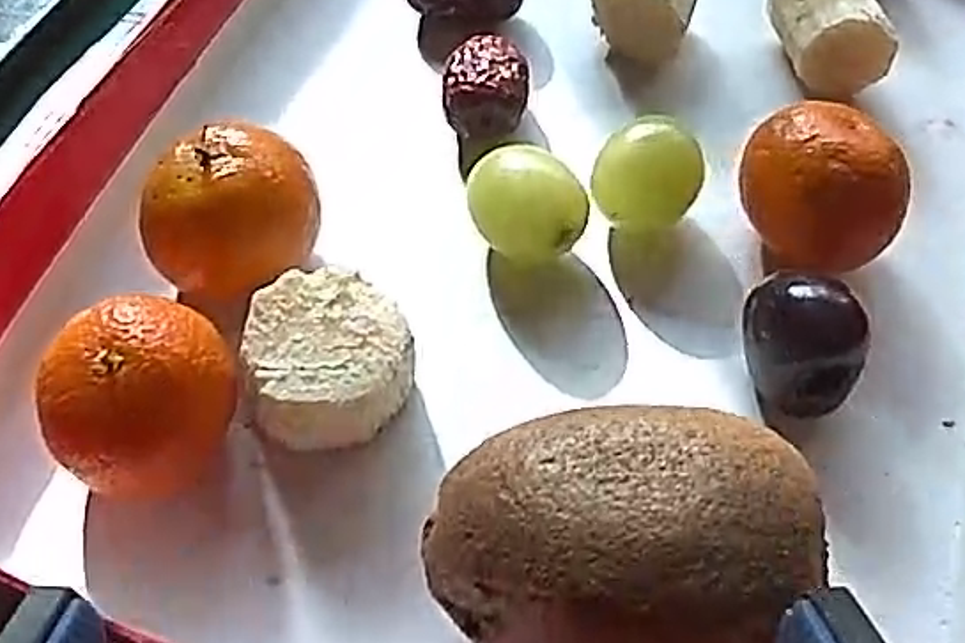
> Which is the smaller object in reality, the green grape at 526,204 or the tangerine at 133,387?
The green grape
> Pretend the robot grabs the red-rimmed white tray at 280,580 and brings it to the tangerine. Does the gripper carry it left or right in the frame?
Left
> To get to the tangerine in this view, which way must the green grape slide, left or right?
Left
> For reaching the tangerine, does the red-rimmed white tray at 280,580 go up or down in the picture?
Up
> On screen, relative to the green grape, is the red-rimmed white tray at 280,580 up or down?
Down
